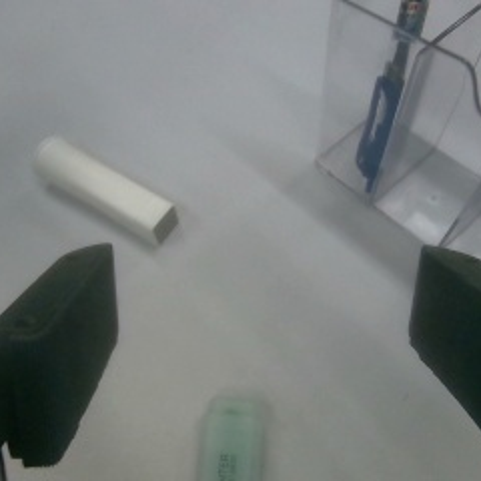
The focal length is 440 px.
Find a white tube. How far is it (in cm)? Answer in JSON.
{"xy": [105, 189], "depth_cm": 23.1}
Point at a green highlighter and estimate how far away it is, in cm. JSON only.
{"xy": [231, 441], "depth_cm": 16.9}
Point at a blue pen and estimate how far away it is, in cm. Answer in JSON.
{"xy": [385, 99], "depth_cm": 17.7}
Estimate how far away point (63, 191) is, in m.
0.260
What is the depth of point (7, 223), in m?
0.252
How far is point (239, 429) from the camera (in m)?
0.171
